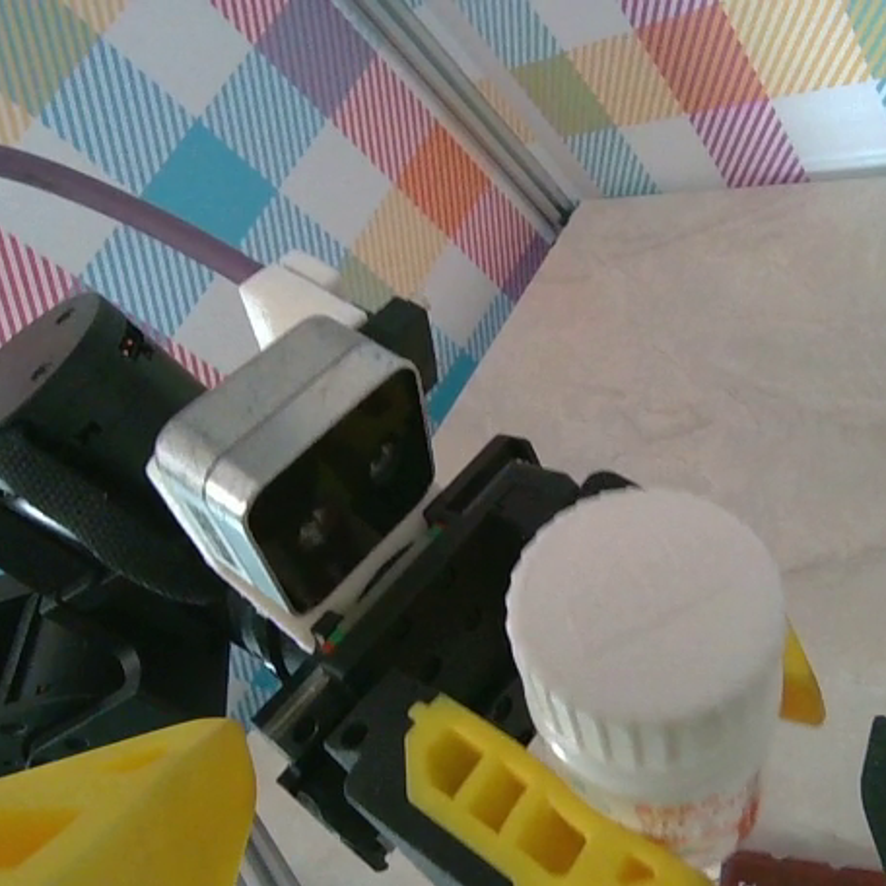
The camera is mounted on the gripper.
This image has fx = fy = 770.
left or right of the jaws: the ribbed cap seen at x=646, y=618 Right
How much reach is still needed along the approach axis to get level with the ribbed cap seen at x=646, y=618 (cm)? 2.0 centimeters
